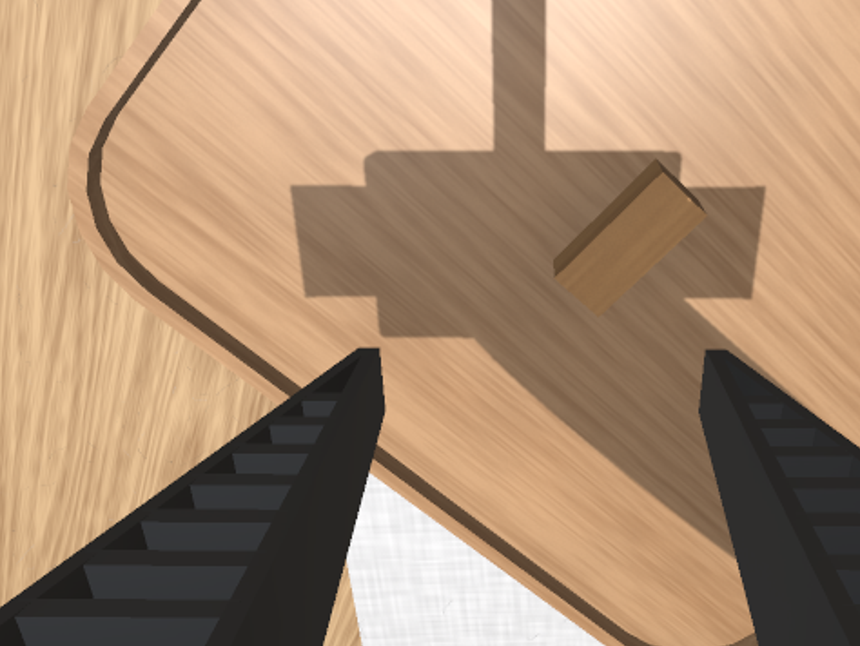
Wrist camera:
Along the approach vector, what's the offset from the TCP to the block seen at [628, 238] in mm? A rough figure will do. Tell me briefly.
=> Close to 85mm.
Find: distance between gripper tips and the tray seen at [514, 109]. I need it in mm. A rough figure will do. Answer in a sentence.
=> It's 108mm.
how far forward along the gripper's axis is point [336, 264] relative to the finger tips
I need it in mm. A rough figure will do. Tell me briefly.
=> About 101mm, forward only.
Quick sanity check: is point [635, 367] closer than 50mm to the end effector tips?
=> no
Is the block seen at [628, 238] on the gripper's line, within 10mm?
=> no
If I wanted my jaws lined up with point [336, 264], how far would I slide sideways in mm? A rough figure will do. Tell me briefly.
=> 68mm left, more or less.
